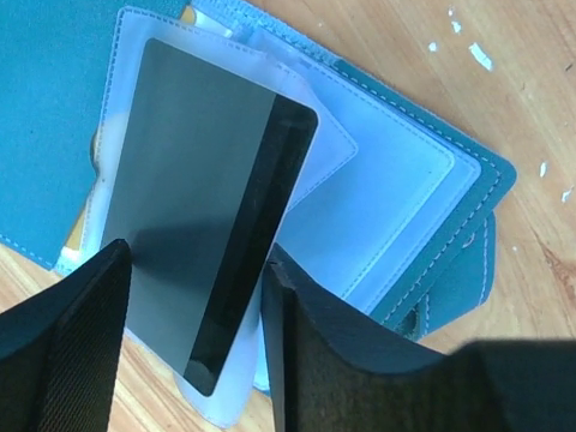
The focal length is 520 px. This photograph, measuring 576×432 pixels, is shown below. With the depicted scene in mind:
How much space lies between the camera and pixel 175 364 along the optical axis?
0.145 metres

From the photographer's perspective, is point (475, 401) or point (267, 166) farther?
point (267, 166)

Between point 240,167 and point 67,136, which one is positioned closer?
point 240,167

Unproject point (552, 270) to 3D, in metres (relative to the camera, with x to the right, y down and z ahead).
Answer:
(0.080, 0.016, 0.171)

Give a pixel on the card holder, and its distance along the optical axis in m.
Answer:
(24, 83), 0.136 m

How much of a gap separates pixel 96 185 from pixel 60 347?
84 mm

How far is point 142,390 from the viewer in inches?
7.23

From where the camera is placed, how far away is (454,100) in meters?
0.151

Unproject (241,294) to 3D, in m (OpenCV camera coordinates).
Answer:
(-0.012, 0.020, 0.131)

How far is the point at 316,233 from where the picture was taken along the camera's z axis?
0.154m

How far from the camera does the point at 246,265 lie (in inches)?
5.07

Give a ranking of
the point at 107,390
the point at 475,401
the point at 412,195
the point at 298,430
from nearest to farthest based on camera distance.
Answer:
the point at 475,401
the point at 298,430
the point at 107,390
the point at 412,195

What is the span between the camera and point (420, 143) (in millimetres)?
145

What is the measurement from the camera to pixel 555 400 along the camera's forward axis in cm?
3.5

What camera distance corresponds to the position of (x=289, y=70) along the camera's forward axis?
0.452ft

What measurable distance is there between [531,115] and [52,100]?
0.136m

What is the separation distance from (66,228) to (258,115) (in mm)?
78

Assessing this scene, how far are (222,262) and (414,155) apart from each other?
6.0cm
